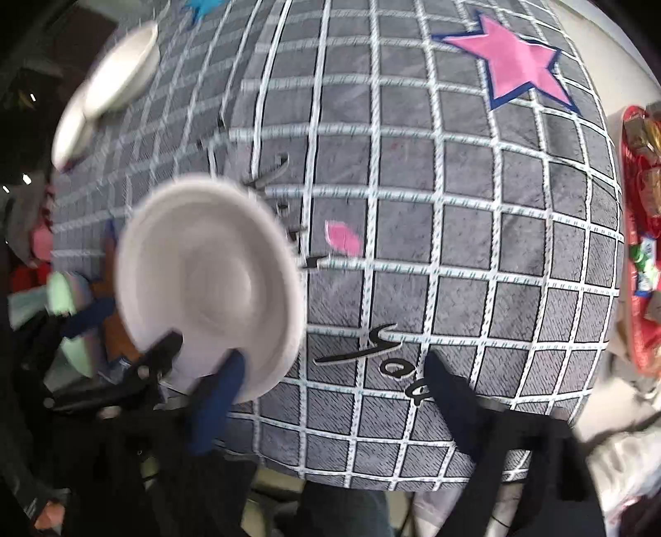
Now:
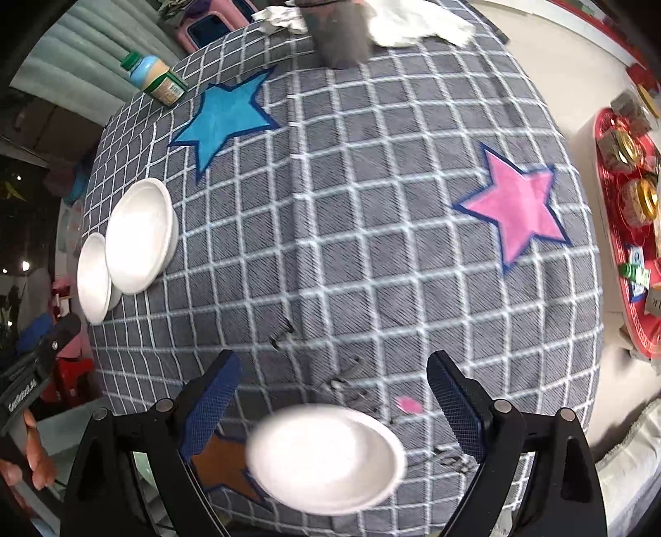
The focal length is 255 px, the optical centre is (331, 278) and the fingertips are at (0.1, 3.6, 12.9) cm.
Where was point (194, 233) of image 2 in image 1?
[169, 64]
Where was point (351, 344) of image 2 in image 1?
[281, 139]
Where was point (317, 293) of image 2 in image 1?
[259, 87]
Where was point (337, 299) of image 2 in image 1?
[279, 93]
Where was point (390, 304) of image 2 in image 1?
[337, 101]
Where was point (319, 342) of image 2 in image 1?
[244, 135]
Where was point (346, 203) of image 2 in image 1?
[316, 22]
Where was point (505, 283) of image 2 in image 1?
[493, 114]
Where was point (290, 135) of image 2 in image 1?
out of view
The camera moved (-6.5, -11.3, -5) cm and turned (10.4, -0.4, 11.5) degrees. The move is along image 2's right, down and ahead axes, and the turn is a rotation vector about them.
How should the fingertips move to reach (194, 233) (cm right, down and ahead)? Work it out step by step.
Match in image 1: (169, 64)
Lens distortion: too large to triangulate
Depth ≈ 23.6 cm
Right of the camera ≈ -14.3 cm
Down from the camera ≈ -4.8 cm
Offset = (right, down, depth) - fingertips = (-14.3, -4.8, 23.6) - (0.1, 3.6, 12.9) = (-14.4, -8.4, 10.7) cm
Would the fingertips close on that exact spot? no
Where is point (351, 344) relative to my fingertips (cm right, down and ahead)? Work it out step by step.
Match in image 1: (281, 139)
Lens distortion: too large to triangulate
Depth ≈ 21.3 cm
Right of the camera = (x - centre x) * depth / focal length = (351 - 331) * 21.3 / 255 = 1.7 cm
Down from the camera = (y - centre y) * depth / focal length = (344 - 278) * 21.3 / 255 = 5.5 cm
Offset = (right, down, depth) - fingertips = (1.7, 5.5, 21.3) - (0.1, 3.6, 12.9) = (1.6, 1.9, 8.4) cm
Would the fingertips close on that exact spot? no
